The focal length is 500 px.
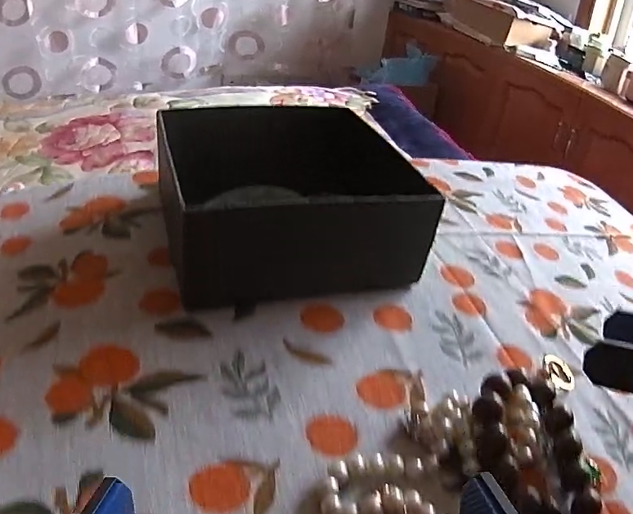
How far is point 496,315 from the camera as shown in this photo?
26.6 cm

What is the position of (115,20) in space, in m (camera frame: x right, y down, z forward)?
(-0.774, -0.982, 1.751)

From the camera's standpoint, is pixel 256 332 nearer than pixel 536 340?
Yes

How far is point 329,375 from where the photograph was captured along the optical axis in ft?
0.700

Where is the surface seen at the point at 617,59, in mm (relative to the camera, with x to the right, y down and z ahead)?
(1052, -754, 1465)

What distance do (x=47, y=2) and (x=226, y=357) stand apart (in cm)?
199.5

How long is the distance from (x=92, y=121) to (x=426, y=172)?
99.0 cm

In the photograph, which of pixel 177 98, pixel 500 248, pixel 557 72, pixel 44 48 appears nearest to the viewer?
pixel 500 248

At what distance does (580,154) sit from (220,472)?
5.120ft

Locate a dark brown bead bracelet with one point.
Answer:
(537, 440)

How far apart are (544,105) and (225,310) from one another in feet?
5.230

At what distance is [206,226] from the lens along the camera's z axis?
206mm

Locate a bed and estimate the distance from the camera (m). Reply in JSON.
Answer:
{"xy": [153, 416], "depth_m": 0.182}

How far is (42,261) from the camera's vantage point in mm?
251

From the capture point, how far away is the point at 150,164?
96.3cm

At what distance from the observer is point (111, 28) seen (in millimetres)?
1758

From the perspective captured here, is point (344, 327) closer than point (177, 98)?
Yes

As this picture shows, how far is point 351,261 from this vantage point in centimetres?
24.5

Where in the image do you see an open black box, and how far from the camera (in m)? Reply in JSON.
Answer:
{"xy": [300, 203], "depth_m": 0.214}

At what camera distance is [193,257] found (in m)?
0.213
